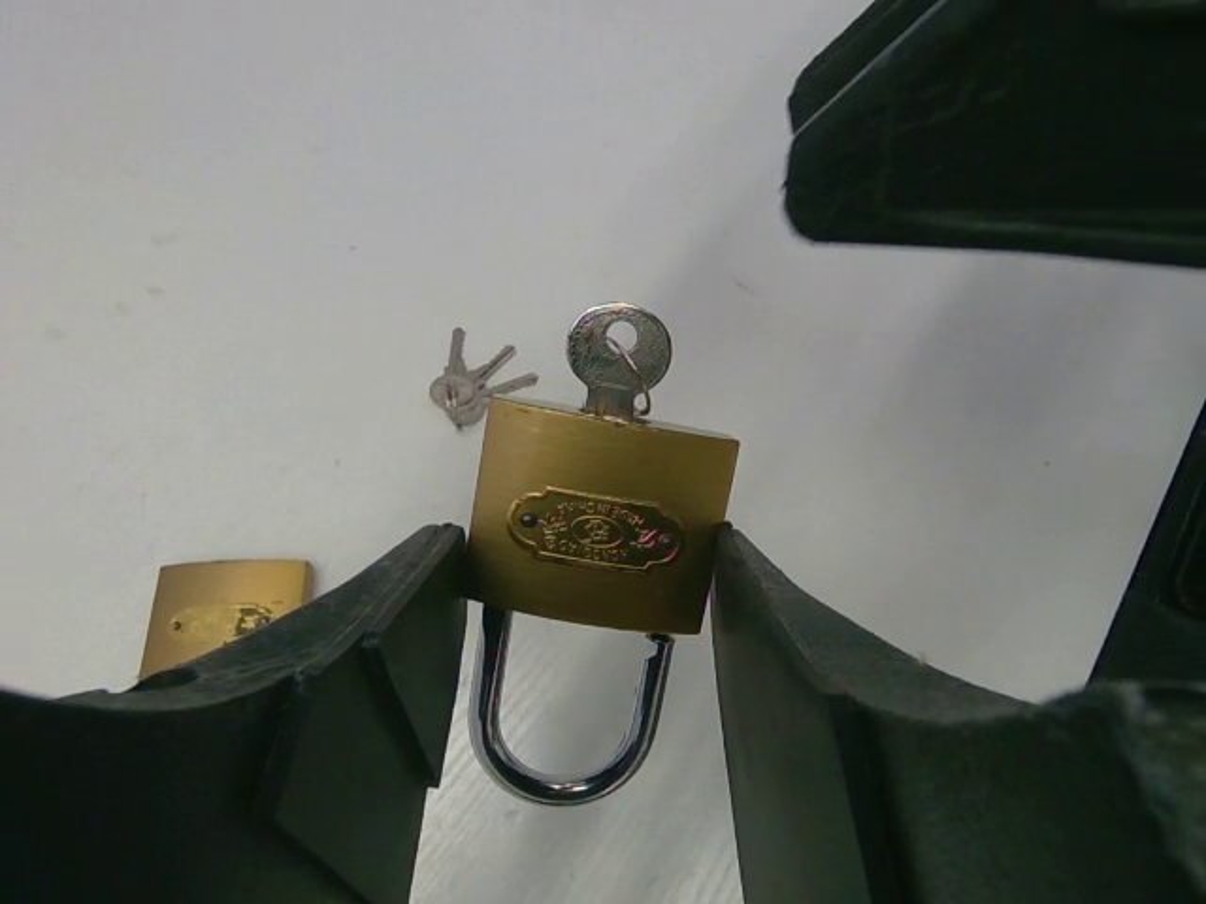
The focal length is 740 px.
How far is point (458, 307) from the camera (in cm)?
35.1
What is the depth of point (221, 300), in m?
0.348
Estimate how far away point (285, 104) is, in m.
0.401
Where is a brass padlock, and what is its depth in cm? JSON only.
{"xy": [600, 503], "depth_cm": 13.4}
